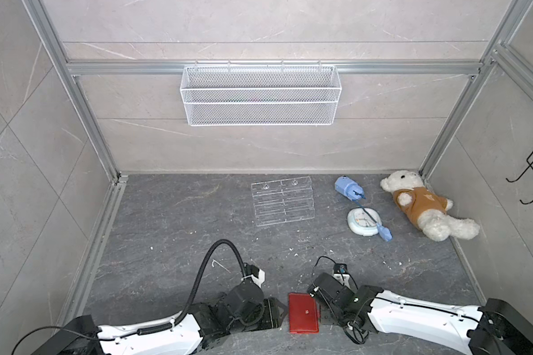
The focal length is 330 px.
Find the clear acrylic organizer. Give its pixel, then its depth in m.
(280, 201), 1.089 m
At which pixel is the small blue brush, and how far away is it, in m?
(387, 234), 1.009 m
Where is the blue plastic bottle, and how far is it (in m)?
(345, 185), 1.116 m
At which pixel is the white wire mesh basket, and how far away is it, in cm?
(205, 101), 95.6 cm
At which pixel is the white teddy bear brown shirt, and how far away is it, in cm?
(430, 211), 100.9 cm
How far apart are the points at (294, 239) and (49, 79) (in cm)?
84.4
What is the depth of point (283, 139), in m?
1.161
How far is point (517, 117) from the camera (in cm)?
85.0
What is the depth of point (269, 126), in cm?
110.9
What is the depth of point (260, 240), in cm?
104.8
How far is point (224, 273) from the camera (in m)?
0.971
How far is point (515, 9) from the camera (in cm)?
82.0
